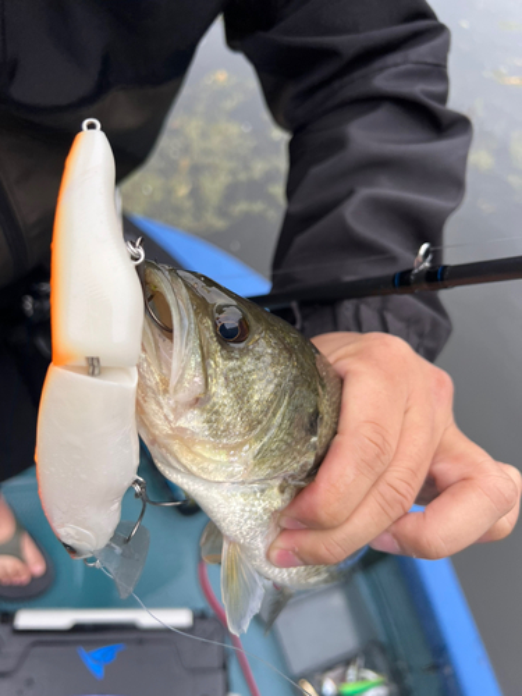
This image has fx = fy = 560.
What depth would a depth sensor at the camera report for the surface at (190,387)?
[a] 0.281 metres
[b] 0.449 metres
a
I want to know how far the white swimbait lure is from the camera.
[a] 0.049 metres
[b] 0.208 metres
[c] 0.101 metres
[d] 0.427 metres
b
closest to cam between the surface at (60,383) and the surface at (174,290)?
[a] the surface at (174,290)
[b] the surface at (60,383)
b
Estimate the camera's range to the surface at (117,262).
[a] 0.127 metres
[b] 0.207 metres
b
